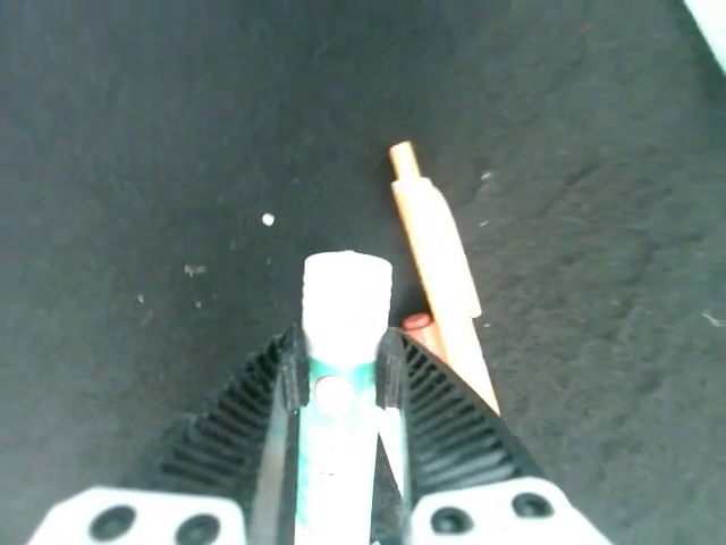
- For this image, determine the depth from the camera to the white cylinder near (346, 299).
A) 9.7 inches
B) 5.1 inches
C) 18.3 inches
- B
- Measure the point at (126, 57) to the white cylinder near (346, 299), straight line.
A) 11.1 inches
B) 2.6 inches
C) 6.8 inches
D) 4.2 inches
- D
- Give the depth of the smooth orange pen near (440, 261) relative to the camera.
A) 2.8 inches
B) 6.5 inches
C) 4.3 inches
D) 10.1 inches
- B
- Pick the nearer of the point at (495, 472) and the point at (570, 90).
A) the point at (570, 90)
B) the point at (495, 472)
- B
